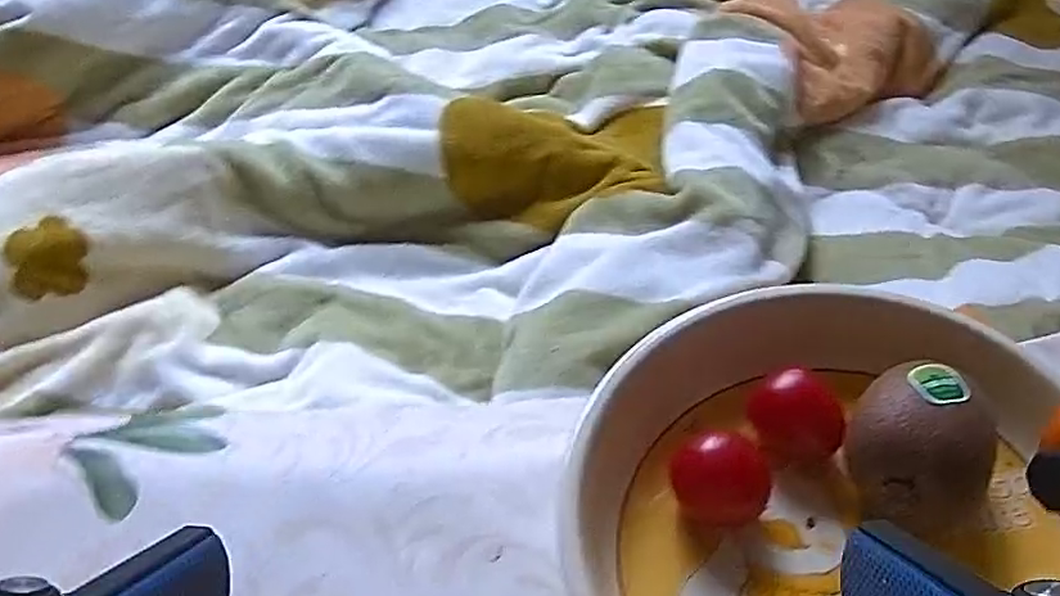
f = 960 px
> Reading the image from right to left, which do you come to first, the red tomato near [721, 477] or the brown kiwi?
The brown kiwi
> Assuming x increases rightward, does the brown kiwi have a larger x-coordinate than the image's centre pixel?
Yes
